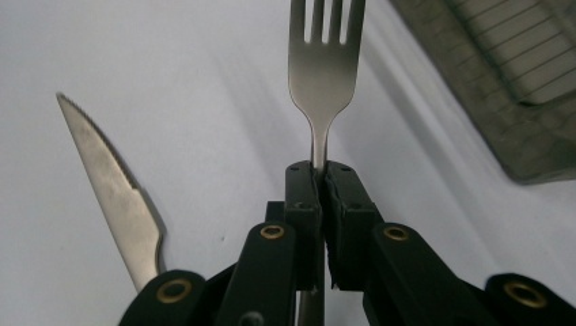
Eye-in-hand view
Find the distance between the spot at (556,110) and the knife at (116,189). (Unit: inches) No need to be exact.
8 in

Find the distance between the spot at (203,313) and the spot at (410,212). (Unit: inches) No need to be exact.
5 in

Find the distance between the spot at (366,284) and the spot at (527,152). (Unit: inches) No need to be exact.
4 in

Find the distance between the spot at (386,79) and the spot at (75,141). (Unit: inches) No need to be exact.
7 in

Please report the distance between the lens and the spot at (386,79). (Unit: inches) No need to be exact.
6 in

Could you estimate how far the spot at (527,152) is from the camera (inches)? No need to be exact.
5 in

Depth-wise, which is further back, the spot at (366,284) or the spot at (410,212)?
The spot at (410,212)

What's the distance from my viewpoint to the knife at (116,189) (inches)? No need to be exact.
6 in

